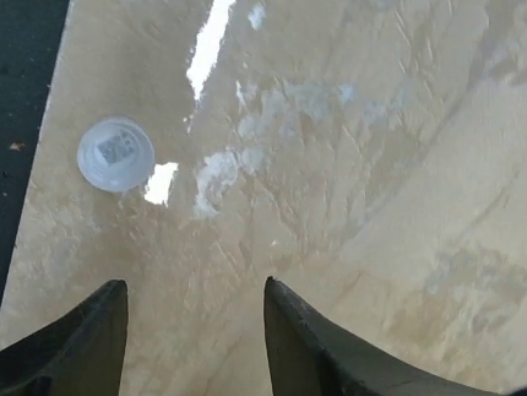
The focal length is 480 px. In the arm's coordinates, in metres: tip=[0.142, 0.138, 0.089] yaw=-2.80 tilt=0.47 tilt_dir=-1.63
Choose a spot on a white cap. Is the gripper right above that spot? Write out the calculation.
White cap: at (117, 157)
Where the gripper would land: (160, 193)
Gap right in the picture ≈ -0.019 m
Gap up in the picture ≈ 0.018 m
Picture right, in the arm's axes = (cos(yaw), sin(yaw)) = (cos(-2.80), sin(-2.80)) = (-0.942, -0.335)
Picture up, in the arm's axes = (-sin(yaw), cos(yaw)) = (0.335, -0.942)
Move = gap right · picture right + gap up · picture up = -0.019 · (-0.942, -0.335) + 0.018 · (0.335, -0.942) = (0.024, -0.011) m
Goal = tip + move = (0.142, 0.138) + (0.024, -0.011) = (0.166, 0.127) m
Length of the move = √(0.024² + (-0.011)²) = 0.026 m
Lined up (within 0.02 m)? 0.026 ≥ 0.02, so no
